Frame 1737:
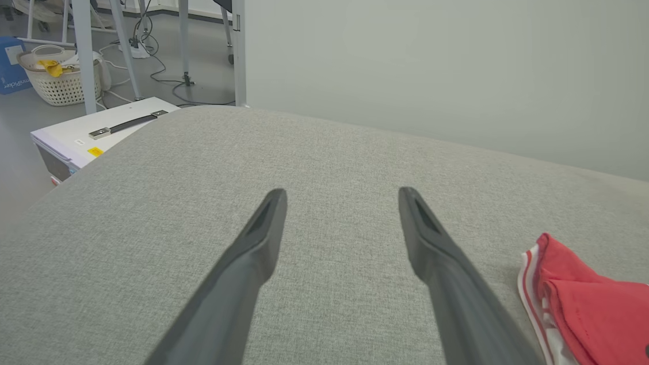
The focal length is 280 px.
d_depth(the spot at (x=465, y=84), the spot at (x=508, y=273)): 31.7 cm
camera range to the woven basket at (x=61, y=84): 95.2 cm
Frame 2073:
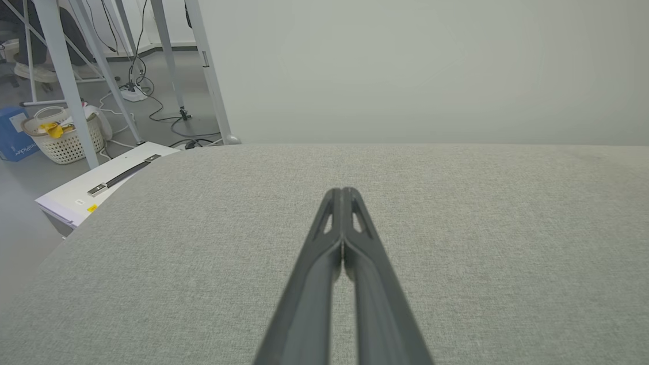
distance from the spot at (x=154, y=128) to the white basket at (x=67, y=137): 35.9 cm
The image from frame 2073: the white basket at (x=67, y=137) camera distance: 100.4 cm
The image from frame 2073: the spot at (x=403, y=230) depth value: 27.6 cm
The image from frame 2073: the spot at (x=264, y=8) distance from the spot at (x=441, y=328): 52.5 cm
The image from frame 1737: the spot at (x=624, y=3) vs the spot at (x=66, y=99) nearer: the spot at (x=624, y=3)
